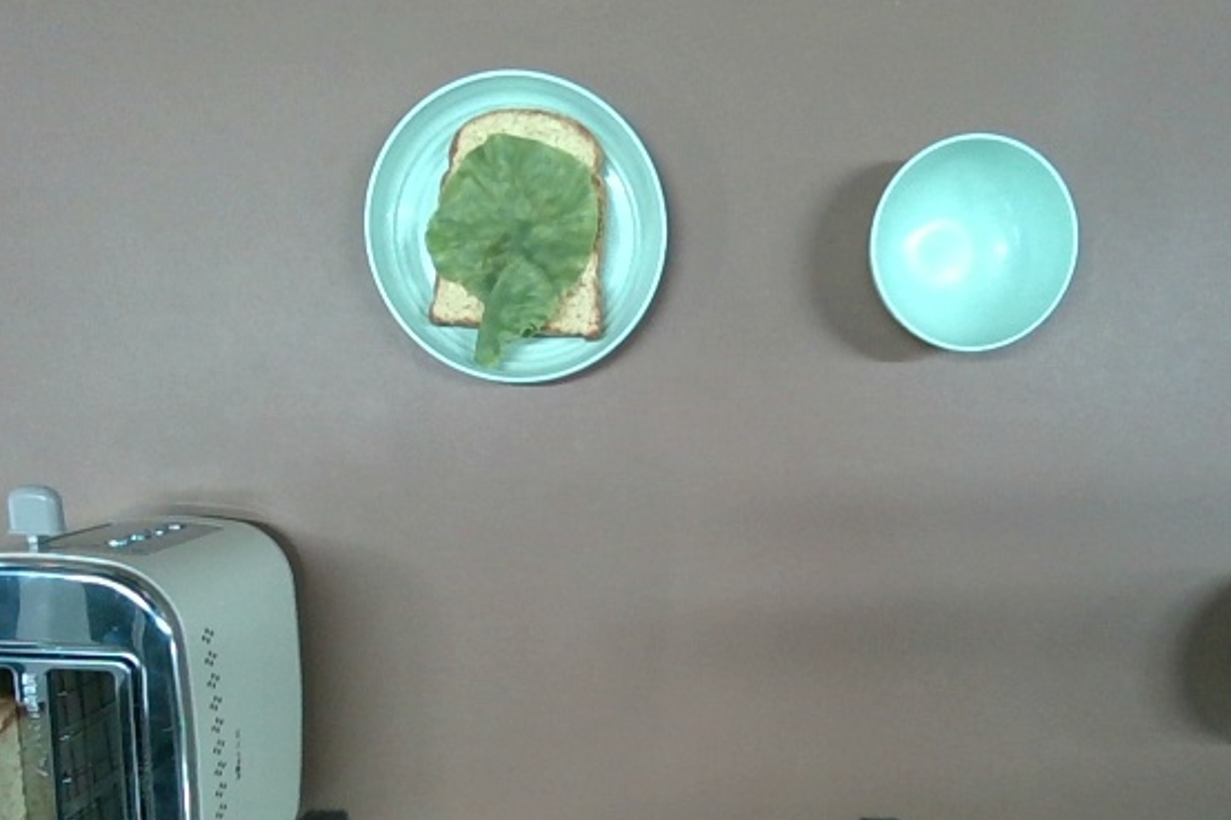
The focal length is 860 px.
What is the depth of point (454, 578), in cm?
63.0
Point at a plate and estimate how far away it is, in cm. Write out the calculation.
Pixel: (412, 165)
Endpoints: (516, 72), (516, 381)
Size in the image = 381 - 72 = 309 px
Actual size: about 20.0 cm
Depth = focal length * actual size / size in the image = 860 * 20.0 / 309 = 55.7 cm
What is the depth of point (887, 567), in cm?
63.8
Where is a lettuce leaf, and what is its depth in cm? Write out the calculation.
Pixel: (509, 232)
Endpoints: (439, 200), (567, 289)
Size in the image = sqrt((567 - 439)^2 + (289 - 200)^2) = 156 px
Actual size: about 10.2 cm
Depth = focal length * actual size / size in the image = 860 * 10.2 / 156 = 56.2 cm
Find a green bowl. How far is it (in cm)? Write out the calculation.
Pixel: (974, 236)
Endpoints: (974, 134), (974, 352)
Size in the image = 352 - 134 = 218 px
Actual size: about 13.8 cm
Depth = focal length * actual size / size in the image = 860 * 13.8 / 218 = 54.4 cm
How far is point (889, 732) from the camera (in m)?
0.658
